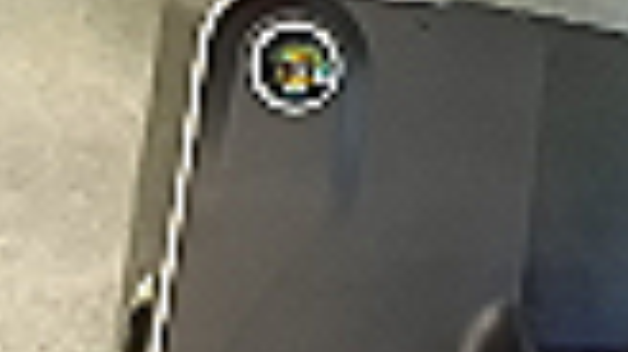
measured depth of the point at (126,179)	71 cm
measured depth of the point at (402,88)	44 cm
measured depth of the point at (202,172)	42 cm
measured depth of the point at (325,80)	42 cm
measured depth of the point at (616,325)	51 cm
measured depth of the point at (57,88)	69 cm
